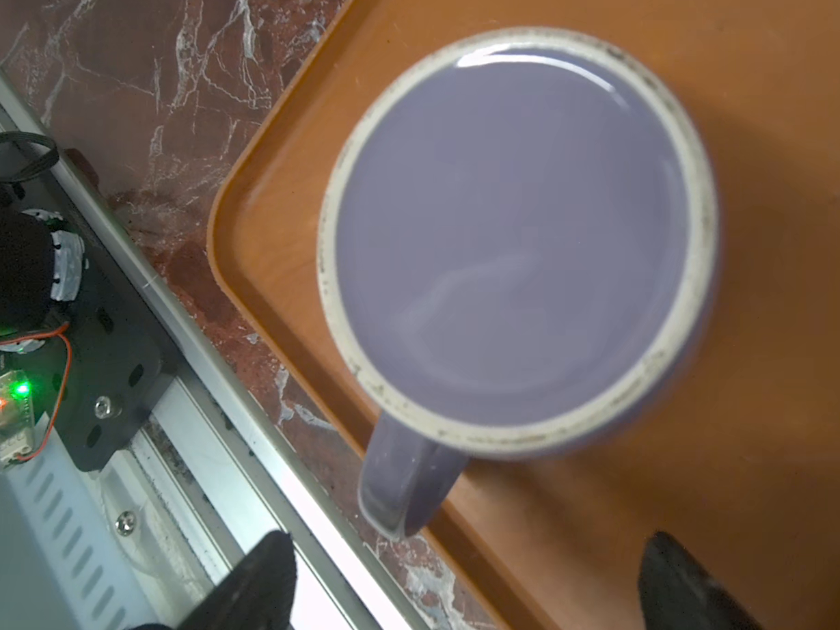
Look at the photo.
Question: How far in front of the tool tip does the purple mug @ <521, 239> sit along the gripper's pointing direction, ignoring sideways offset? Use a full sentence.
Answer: Along where the gripper points, the separation between its tips and the purple mug @ <521, 239> is 0.018 m.

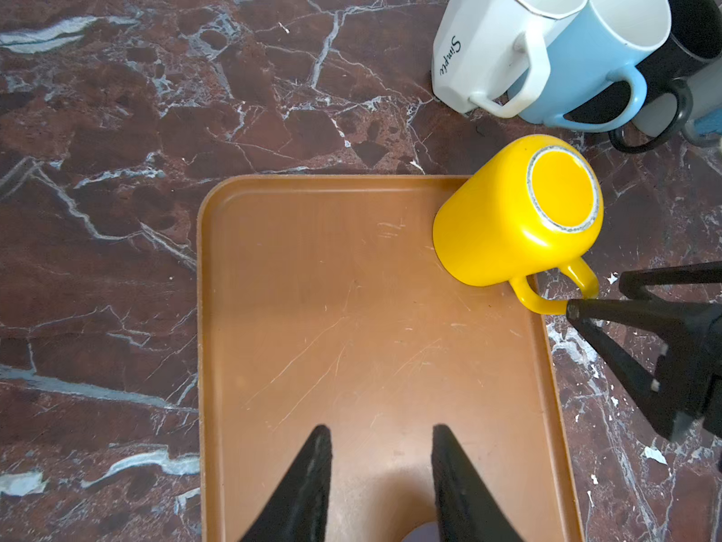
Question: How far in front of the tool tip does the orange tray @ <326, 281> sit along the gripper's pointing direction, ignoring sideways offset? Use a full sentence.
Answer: Along where the gripper points, the separation between its tips and the orange tray @ <326, 281> is 0.146 m.

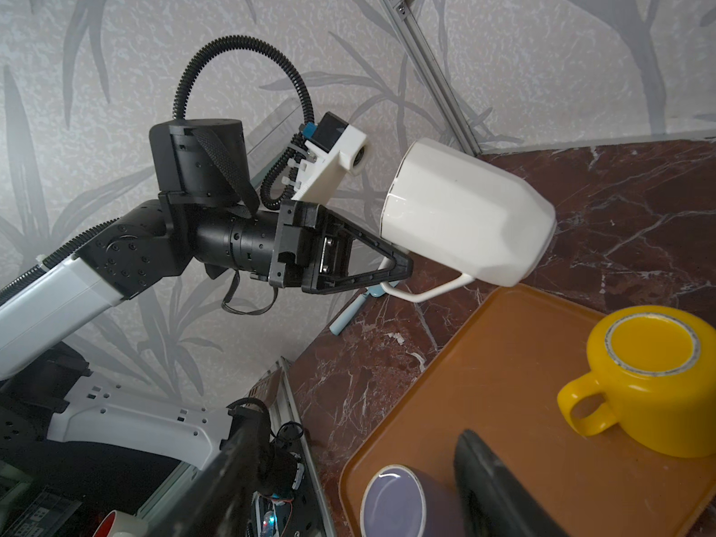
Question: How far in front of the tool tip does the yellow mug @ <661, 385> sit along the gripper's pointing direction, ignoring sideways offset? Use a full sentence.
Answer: Along where the gripper points, the separation between its tips and the yellow mug @ <661, 385> is 0.090 m.

